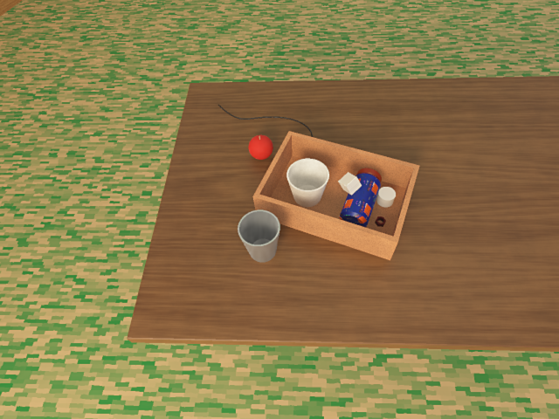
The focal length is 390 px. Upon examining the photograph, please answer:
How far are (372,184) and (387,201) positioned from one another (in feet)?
0.175

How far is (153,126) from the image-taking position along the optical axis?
2.241m

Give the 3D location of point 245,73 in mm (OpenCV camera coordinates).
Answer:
(-215, -868, 2466)

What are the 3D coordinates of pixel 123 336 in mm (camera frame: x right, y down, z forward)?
(-634, 517, 1569)

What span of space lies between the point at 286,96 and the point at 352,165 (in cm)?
32.0

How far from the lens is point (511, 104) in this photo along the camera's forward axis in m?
1.016

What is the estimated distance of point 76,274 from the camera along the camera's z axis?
1735mm

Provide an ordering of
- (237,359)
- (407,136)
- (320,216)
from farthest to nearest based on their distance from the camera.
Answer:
(237,359), (407,136), (320,216)

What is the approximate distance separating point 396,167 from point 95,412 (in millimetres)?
1380

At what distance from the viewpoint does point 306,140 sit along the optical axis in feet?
2.897

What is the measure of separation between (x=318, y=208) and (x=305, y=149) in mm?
150

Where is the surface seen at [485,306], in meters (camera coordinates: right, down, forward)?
(0.385, 0.182, 0.723)

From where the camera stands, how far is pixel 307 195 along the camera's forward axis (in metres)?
0.807

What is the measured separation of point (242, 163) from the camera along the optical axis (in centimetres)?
94.7

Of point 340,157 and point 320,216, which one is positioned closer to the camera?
point 320,216

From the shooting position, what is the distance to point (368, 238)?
753mm

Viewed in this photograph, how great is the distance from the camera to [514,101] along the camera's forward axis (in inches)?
40.18

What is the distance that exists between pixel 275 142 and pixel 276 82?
235 millimetres

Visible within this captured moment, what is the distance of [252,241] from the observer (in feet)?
2.666

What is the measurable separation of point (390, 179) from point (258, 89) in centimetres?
47.1

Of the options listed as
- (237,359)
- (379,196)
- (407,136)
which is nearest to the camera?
(379,196)

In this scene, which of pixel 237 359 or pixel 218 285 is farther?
pixel 237 359
